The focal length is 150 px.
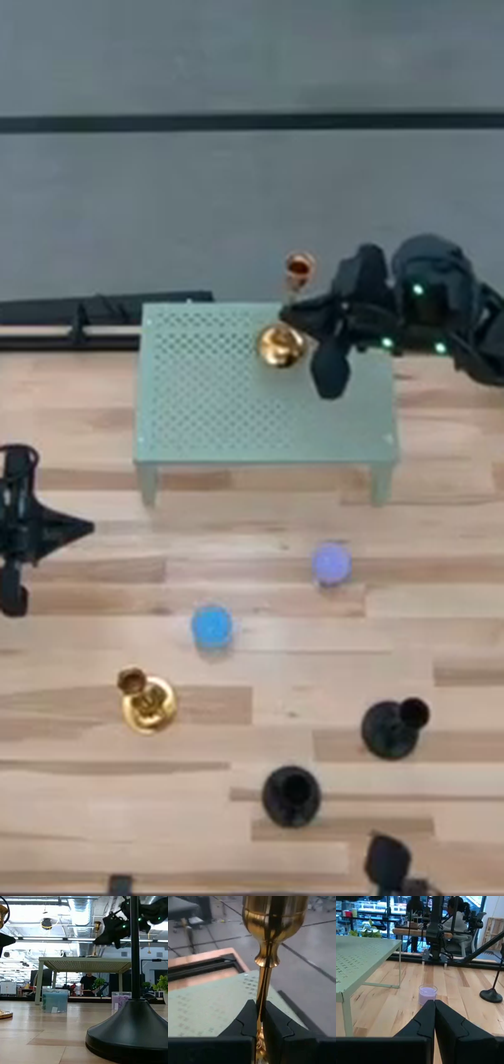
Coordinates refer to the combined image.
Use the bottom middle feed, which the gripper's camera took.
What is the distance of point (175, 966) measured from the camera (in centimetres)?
58.3

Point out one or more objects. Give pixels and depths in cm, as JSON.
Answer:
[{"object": "gold candle stick holder", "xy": [270, 924], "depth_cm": 7.2}]

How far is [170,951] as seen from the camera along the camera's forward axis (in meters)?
2.47

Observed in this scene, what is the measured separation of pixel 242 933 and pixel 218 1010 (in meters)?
3.04

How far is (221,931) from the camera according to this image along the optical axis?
126.20 inches

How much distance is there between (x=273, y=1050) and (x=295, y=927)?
0.197 ft

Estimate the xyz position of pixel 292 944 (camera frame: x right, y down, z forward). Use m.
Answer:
(0.706, -0.619, 2.673)

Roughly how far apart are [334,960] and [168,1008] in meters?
2.38

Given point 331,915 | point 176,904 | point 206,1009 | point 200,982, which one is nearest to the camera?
point 206,1009

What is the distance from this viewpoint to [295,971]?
6.604 ft

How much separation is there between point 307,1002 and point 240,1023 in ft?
5.29

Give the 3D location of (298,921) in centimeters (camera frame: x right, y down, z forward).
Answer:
(2.2, -2.9, 7.5)

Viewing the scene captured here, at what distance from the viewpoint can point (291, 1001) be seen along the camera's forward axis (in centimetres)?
157.2

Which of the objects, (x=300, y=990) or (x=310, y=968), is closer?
(x=300, y=990)

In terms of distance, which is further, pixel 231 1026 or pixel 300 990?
pixel 300 990

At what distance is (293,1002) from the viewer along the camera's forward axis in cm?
156.8

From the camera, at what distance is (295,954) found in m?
2.38

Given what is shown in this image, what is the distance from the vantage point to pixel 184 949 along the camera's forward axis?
2545mm
